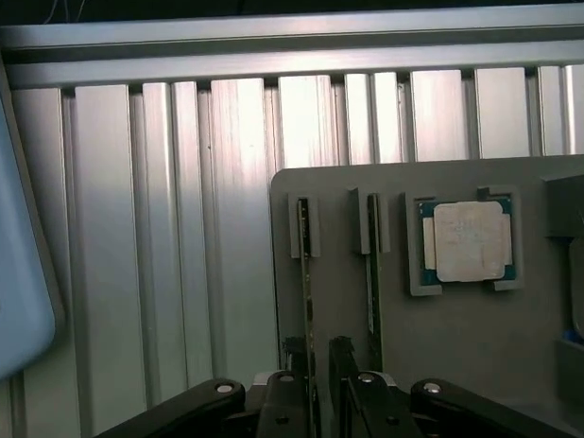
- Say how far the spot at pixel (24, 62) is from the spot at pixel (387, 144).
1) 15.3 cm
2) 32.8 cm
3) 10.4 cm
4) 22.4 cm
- 4) 22.4 cm
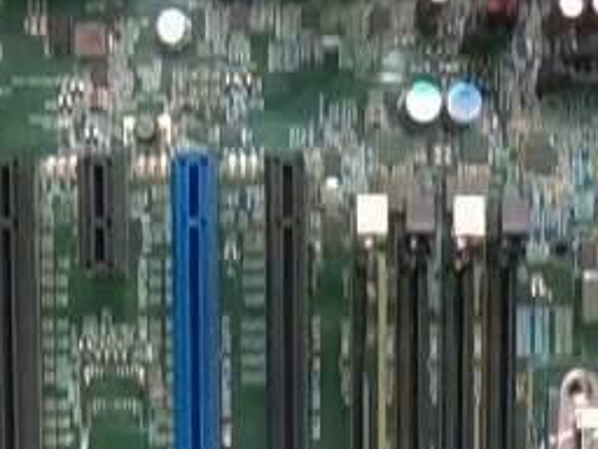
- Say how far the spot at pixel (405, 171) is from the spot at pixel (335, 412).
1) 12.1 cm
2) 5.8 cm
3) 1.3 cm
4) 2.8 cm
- 2) 5.8 cm
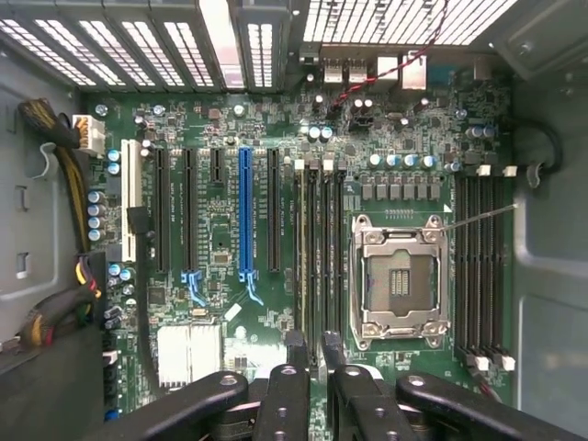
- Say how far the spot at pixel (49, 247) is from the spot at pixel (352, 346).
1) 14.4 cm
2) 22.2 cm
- 2) 22.2 cm
